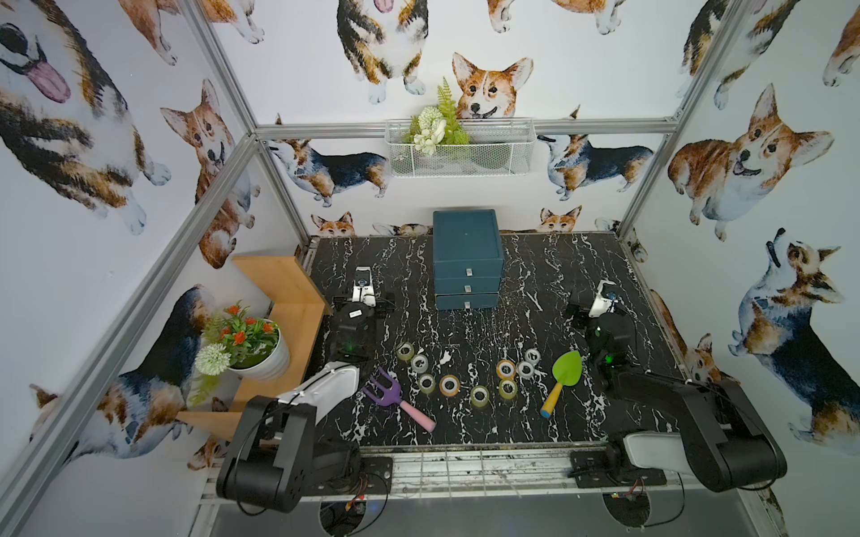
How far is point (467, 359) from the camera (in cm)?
93.7
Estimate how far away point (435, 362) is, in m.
0.929
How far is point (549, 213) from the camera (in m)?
1.223
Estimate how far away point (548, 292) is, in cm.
108.0
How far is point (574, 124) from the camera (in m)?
0.967
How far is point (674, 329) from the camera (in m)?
1.022
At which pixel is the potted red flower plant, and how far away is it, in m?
(256, 350), 0.767 m
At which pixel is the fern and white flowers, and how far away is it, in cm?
(432, 127), 80.6 cm
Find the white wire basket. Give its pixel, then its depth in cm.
(496, 148), 86.2 cm
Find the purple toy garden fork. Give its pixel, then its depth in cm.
(391, 395), 86.7 cm
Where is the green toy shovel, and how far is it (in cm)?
(567, 370), 91.4 cm
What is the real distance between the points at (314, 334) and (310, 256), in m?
0.407
